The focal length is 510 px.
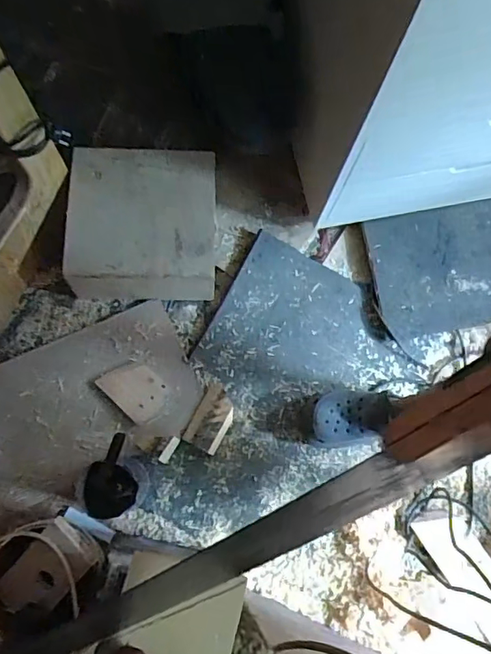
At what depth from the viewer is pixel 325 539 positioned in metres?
1.05

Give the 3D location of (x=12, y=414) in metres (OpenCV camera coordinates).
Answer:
(-0.489, 0.183, 1.071)

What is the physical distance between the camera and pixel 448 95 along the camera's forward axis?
0.79 m

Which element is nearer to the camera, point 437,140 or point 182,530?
point 437,140

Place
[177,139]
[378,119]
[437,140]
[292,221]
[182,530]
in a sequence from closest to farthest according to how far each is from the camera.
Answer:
[378,119]
[437,140]
[182,530]
[292,221]
[177,139]

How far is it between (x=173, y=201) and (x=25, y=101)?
0.36m

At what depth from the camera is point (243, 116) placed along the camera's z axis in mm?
1390

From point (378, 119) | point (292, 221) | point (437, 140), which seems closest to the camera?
point (378, 119)

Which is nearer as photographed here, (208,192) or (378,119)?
(378,119)

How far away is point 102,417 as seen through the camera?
1081 mm

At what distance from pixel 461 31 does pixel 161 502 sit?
3.106 ft

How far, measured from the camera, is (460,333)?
1191 mm

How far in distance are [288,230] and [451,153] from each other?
1.335 ft

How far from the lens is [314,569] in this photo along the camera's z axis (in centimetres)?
103.0

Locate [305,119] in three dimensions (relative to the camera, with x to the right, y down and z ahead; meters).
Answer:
(0.171, -0.596, 1.463)

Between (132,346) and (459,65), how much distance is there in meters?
0.81

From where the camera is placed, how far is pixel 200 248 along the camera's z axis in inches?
42.43

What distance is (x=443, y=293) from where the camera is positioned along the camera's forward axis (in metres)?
1.20

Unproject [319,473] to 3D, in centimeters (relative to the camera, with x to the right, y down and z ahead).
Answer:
(15.7, 31.3, 108.9)

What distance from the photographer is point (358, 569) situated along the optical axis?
1.03 metres

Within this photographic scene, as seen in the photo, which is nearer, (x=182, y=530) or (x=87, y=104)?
(x=182, y=530)

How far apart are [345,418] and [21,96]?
0.83 m

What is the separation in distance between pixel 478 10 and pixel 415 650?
106.4 centimetres
